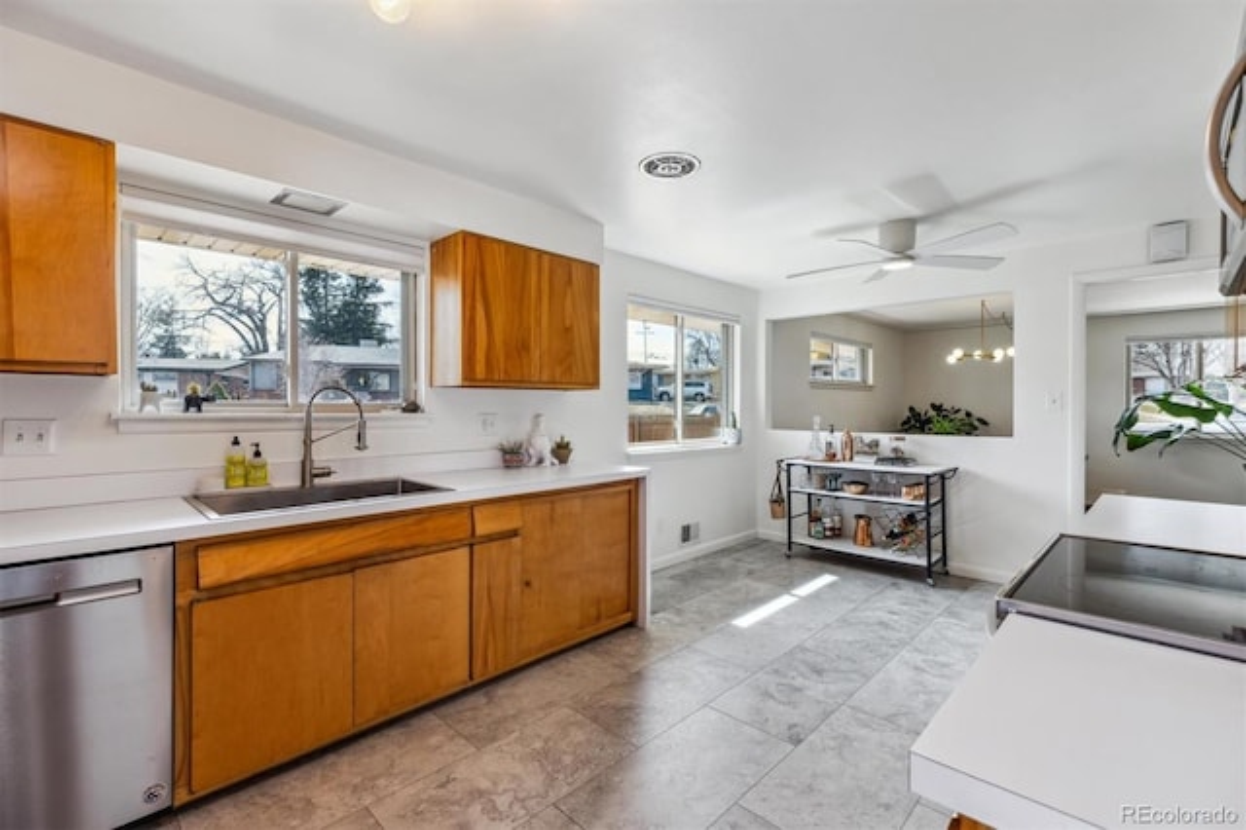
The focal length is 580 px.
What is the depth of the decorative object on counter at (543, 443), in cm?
340.2
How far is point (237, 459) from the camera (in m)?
2.336
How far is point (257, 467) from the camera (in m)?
2.385
